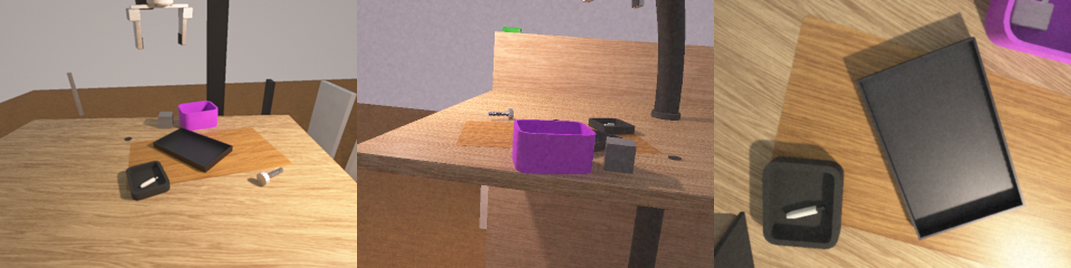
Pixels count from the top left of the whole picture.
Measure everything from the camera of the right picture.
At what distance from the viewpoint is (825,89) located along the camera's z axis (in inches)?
14.44

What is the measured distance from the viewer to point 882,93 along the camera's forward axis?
364 mm

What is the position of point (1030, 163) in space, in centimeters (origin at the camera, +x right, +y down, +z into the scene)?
(16.0, 3.3, 38.6)

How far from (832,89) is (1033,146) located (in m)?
0.236

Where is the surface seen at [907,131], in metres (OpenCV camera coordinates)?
(0.017, -0.002, 0.375)

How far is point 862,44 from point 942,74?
0.091m

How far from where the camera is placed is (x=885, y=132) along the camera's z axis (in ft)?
1.233

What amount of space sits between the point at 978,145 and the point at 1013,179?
0.189 feet

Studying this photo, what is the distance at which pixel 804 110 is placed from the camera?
37.3 cm

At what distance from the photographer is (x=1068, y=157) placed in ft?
1.261

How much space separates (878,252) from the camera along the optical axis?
42.0 centimetres

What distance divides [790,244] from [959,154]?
22.4 cm

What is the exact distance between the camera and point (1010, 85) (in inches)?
14.30

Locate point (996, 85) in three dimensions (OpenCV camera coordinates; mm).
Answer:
(113, -53, 363)

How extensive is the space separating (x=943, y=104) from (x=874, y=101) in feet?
0.249

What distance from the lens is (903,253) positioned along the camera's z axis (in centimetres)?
42.0

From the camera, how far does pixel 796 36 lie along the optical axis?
1.157 feet
